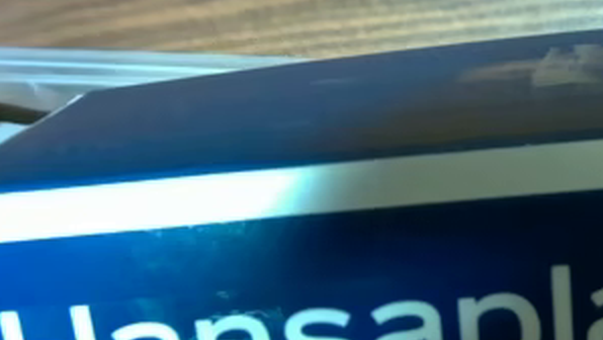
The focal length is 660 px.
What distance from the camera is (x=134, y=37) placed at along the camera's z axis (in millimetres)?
358

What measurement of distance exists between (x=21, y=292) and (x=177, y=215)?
0.048 feet

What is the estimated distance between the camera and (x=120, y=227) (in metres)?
0.053

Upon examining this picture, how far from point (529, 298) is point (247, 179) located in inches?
0.90

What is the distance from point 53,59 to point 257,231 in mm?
353

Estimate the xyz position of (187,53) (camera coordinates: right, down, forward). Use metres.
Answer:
(-0.054, -0.056, 0.347)

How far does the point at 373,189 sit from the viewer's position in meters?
0.048

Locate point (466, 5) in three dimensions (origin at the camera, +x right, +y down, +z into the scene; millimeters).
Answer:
(74, -74, 293)

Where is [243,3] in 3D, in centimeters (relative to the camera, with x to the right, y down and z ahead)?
(-2.5, -8.0, 33.6)

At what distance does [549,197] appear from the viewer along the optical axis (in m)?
0.045

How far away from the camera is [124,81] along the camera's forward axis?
0.360m

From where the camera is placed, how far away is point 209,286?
0.052m

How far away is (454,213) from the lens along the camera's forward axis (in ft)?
0.154

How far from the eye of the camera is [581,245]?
0.046 meters

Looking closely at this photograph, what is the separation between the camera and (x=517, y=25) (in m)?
0.284

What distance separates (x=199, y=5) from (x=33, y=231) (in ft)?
0.997
